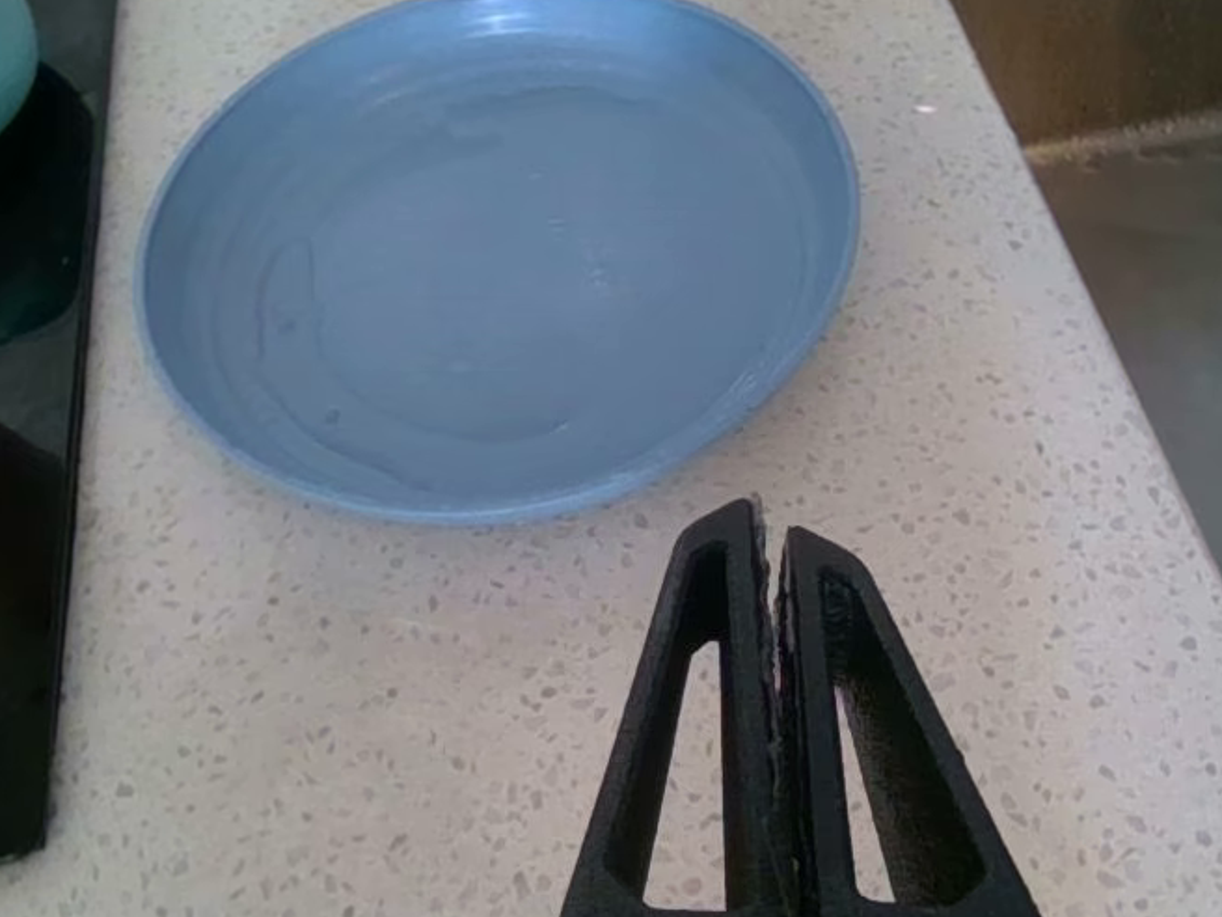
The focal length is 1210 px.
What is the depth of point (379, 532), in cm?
31.6
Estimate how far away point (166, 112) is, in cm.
40.1
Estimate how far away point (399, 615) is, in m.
0.30
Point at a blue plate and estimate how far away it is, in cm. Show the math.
Pixel: (502, 226)
Edges: (139, 288), (858, 216)
Size in the image = √((858 − 139)² + (288 − 216)²) = 723 px
Real size ≈ 19.5 cm
Depth = focal length × real size / size in the image = 1210 × 19.5 / 723 = 32.6 cm
